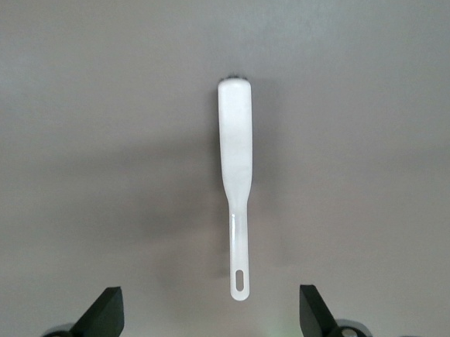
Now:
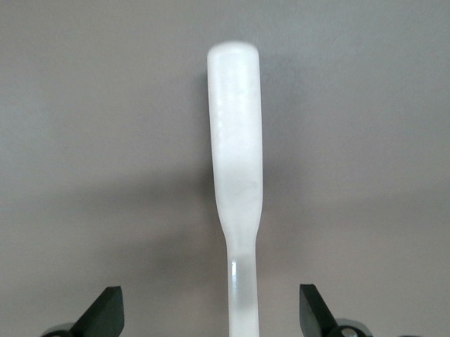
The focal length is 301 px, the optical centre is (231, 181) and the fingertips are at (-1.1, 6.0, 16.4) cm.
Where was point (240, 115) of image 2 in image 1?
[238, 125]
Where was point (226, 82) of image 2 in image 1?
[230, 104]
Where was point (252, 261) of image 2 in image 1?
[244, 215]
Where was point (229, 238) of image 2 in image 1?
[230, 200]
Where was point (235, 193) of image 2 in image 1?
[234, 172]
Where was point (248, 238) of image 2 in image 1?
[242, 201]
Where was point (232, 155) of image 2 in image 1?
[233, 149]
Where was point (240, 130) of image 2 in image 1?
[238, 134]
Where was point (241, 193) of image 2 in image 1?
[238, 173]
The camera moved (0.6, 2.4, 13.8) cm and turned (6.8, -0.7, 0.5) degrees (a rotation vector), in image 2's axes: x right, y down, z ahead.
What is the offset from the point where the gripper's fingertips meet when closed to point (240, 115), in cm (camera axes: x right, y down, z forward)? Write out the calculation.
Same point in image 1: (238, 125)
Lens distortion: small
Without the rotation = (238, 125) rotated by (-6.8, 0.7, -0.5) degrees = (241, 161)
Parallax in y = 161 − 115 = 46 px
Pixels from centre = 161 − 181 = -20 px
Depth = (focal length × move down − pixels from centre × move ahead) / parallax = (301 × 2.4 − (-20) × 13.8) / 46 = (722.4 − (-276)) / 46 = 998.4 / 46 = 21.7 cm
Right of the camera = (x − centre x) × depth / focal length = (240 − 231) × 21.7 / 301 = 0.6 cm
Down from the camera = (y − centre y) × depth / focal length = (115 − 181) × 21.7 / 301 = -4.8 cm
Offset = (right, down, depth) − fingertips = (0.6, -4.8, 21.7) − (-1.1, 6.0, 16.4) = (1.7, -10.8, 5.3) cm
Between the fingers? no
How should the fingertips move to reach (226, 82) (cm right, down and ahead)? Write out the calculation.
Same point in image 1: (230, 104)
Lens distortion: small
Without the rotation = (230, 104) rotated by (-6.8, 0.7, -0.5) degrees = (233, 141)
Parallax in y = 141 − 82 = 59 px
Pixels from centre = 141 − 181 = -40 px
Depth = (focal length × move down − pixels from centre × move ahead) / parallax = (301 × 2.4 − (-40) × 13.8) / 59 = (722.4 − (-552)) / 59 = 1274.4 / 59 = 21.6 cm
Right of the camera = (x − centre x) × depth / focal length = (226 − 231) × 21.6 / 301 = -0.4 cm
Down from the camera = (y − centre y) × depth / focal length = (82 − 181) × 21.6 / 301 = -7.1 cm
Offset = (right, down, depth) − fingertips = (-0.4, -7.1, 21.6) − (-1.1, 6.0, 16.4) = (0.7, -13.1, 5.2) cm
Between the fingers? no
